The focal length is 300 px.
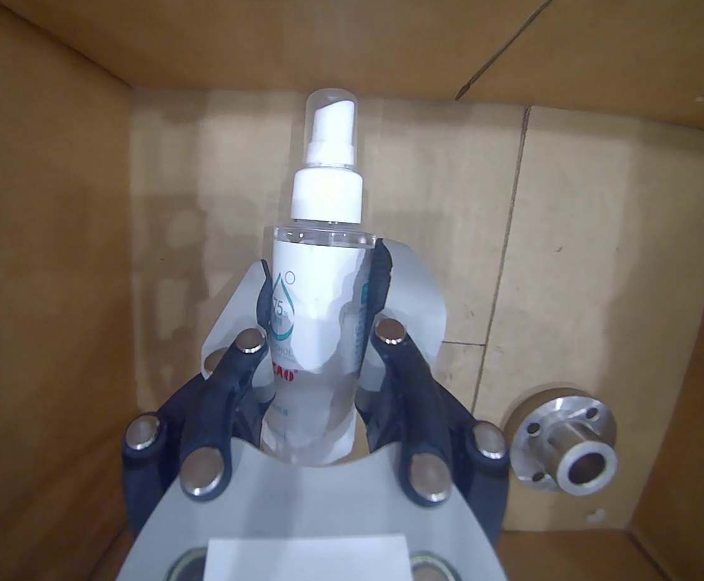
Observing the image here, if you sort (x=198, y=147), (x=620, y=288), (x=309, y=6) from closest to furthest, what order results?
(x=309, y=6), (x=198, y=147), (x=620, y=288)

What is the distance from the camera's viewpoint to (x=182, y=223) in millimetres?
126

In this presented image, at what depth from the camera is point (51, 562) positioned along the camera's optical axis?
0.341ft

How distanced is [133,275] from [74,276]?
0.094 ft

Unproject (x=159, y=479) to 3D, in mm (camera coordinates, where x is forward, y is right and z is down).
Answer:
(60, -40, 39)

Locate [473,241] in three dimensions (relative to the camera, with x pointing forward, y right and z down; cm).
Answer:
(13.8, 5.4, -2.2)

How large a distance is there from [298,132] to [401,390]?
0.107 meters

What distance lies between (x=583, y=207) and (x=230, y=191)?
0.520 feet

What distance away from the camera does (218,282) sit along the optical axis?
13.4 cm

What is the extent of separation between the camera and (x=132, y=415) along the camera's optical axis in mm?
150

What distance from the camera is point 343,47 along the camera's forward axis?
93 millimetres

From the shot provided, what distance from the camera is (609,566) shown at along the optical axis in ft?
0.505

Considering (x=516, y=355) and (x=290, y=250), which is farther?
(x=516, y=355)

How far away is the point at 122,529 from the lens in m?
0.147

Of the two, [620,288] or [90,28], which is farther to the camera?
[620,288]

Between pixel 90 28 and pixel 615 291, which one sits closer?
pixel 90 28

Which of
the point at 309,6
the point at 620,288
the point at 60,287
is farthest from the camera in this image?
the point at 620,288

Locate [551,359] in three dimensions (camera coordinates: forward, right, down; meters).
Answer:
(0.151, 0.096, 0.033)

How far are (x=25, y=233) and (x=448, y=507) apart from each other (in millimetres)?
136

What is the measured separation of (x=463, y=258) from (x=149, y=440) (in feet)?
0.429

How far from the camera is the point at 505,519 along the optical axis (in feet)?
0.558

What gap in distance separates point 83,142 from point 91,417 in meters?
0.116

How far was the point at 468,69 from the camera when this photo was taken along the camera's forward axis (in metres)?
0.104
